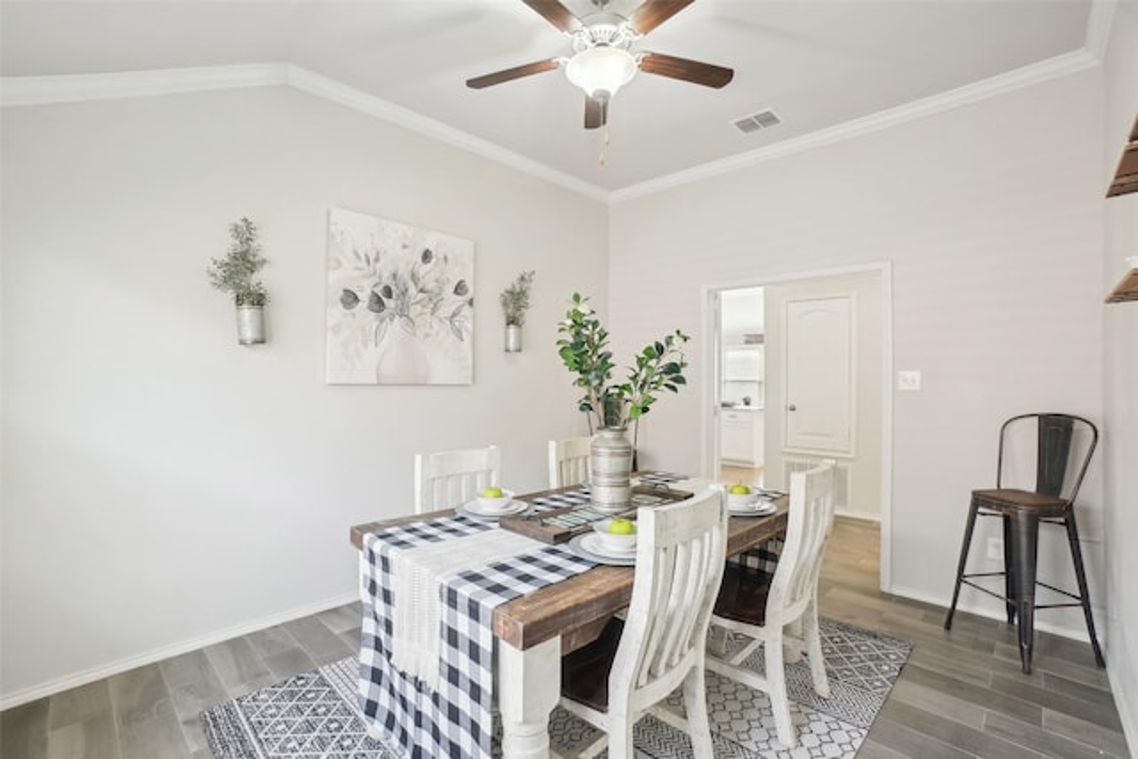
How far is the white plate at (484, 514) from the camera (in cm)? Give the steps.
Endpoints: (455, 511), (527, 509)
Physical span ≈ 27.1 cm
Span in the image = √((527 − 455)² + (511 − 509)²) = 72 px
Focal length ≈ 540 px
Depth = focal length × physical span ÷ span in the image = 540 × 27.1 ÷ 72 = 203.2 cm
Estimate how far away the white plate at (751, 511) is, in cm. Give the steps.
Endpoints: (730, 516), (776, 504)
Physical span ≈ 17.8 cm
Span in the image = √((776 − 730)² + (516 − 504)²) = 48 px
Depth = focal length × physical span ÷ span in the image = 540 × 17.8 ÷ 48 = 200.2 cm
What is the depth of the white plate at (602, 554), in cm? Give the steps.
Endpoints: (570, 539), (635, 563)
Physical span ≈ 20.2 cm
Span in the image = √((635 − 570)² + (563 − 539)²) = 69 px
Depth = focal length × physical span ÷ span in the image = 540 × 20.2 ÷ 69 = 158.1 cm
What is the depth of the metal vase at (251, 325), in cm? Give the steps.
Endpoints: (251, 305), (251, 345)
Physical span ≈ 19.3 cm
Span in the image = 345 − 305 = 40 px
Depth = focal length × physical span ÷ span in the image = 540 × 19.3 ÷ 40 = 260.6 cm
